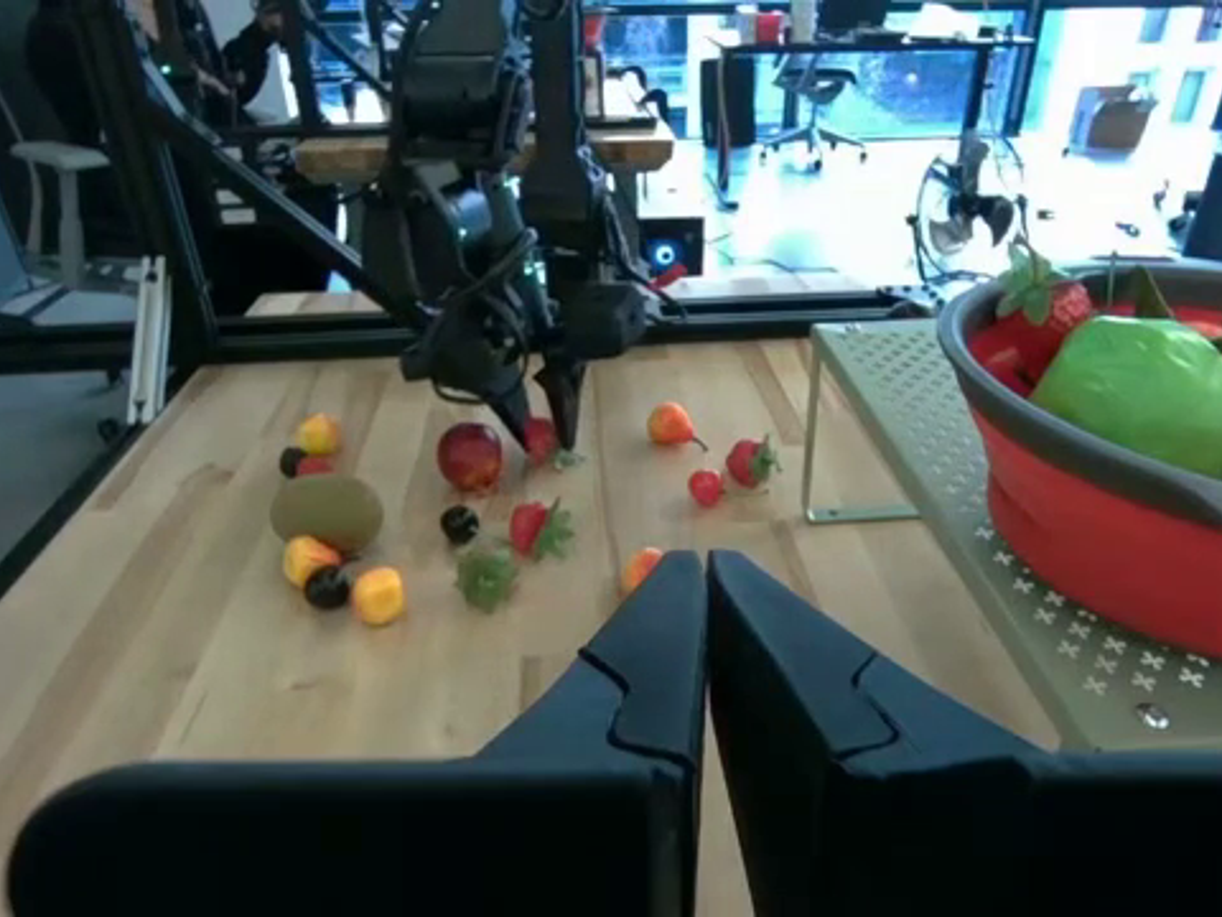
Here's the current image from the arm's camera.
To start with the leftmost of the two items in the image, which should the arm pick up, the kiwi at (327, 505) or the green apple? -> The kiwi.
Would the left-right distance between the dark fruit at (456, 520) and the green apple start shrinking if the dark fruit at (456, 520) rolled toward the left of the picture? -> No.
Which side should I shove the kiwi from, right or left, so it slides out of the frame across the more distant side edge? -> Left.
